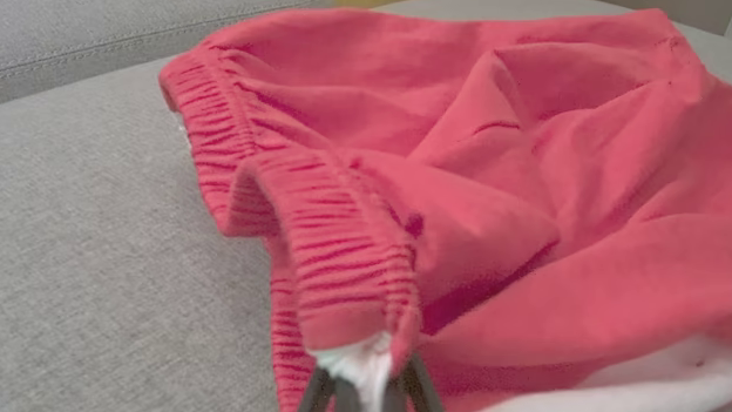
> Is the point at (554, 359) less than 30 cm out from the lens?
Yes.
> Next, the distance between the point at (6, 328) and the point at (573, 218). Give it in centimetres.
17.9 cm.
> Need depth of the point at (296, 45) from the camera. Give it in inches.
9.4 in.
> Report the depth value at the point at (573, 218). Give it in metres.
0.198 m.
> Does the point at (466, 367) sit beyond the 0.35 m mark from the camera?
No.
